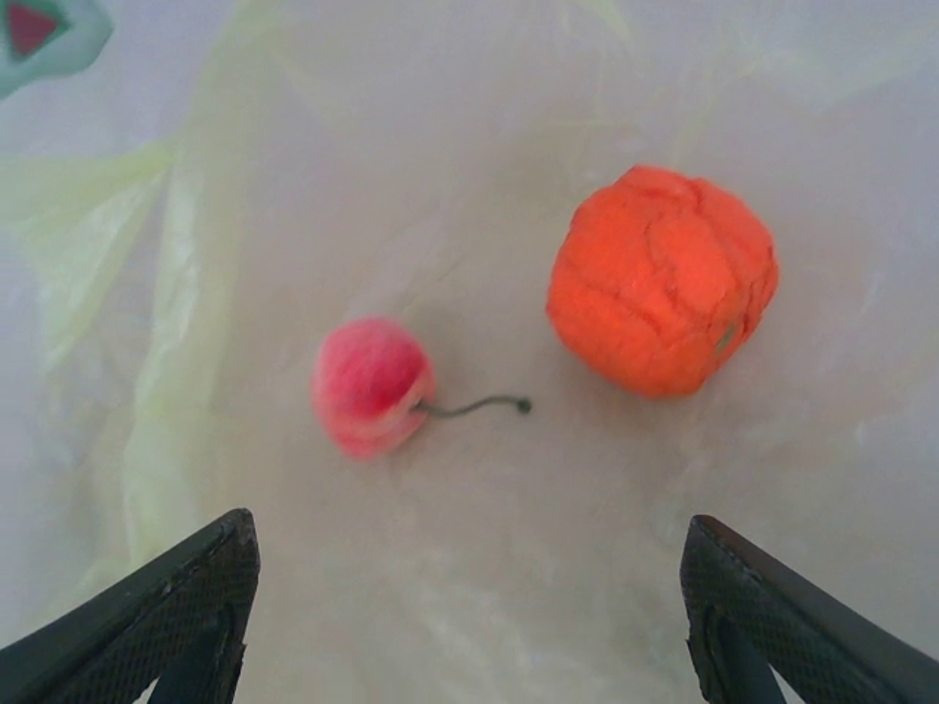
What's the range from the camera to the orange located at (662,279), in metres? 0.141 m.
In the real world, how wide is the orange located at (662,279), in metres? 0.057 m.
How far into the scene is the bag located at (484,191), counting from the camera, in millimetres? 243 mm.
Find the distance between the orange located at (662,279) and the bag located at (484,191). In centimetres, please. 12.0 cm.
